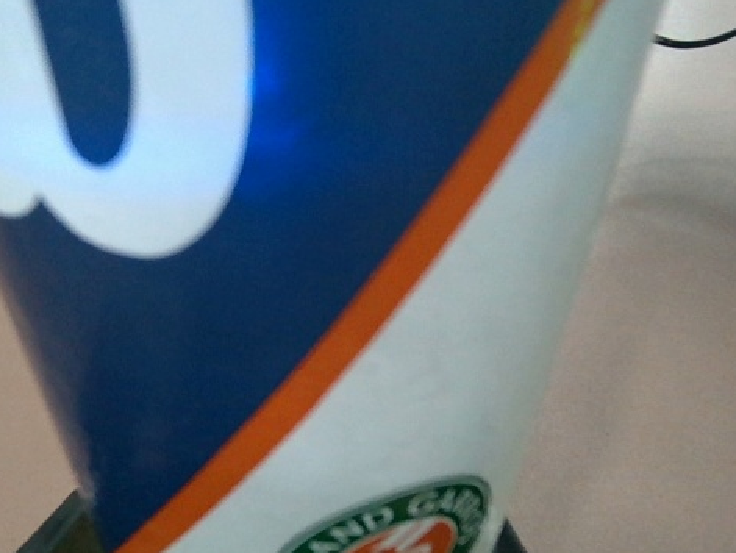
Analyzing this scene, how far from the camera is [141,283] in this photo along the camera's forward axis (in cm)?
6.0

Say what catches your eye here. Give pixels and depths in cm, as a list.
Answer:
- can (335, 311): 6.3 cm

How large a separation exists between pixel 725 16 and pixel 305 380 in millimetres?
840

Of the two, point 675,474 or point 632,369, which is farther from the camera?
point 632,369

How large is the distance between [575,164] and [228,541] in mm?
63

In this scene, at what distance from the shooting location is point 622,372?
0.883ft

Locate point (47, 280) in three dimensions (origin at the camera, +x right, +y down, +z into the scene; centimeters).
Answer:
(-3.5, 0.0, 6.3)

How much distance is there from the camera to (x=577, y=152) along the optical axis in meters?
0.065

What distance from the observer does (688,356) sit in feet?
0.918

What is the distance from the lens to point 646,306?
30.6 centimetres

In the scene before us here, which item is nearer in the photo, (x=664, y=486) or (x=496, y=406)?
(x=496, y=406)

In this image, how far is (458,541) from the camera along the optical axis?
0.296 feet

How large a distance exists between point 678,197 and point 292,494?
15.16 inches

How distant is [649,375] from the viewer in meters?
0.269

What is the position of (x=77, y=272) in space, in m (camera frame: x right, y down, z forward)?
(-0.030, 0.000, 0.061)

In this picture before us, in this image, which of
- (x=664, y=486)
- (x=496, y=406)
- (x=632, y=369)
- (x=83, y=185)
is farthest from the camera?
(x=632, y=369)

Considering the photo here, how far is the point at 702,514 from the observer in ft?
0.709

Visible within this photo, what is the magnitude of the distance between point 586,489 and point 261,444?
0.605 feet
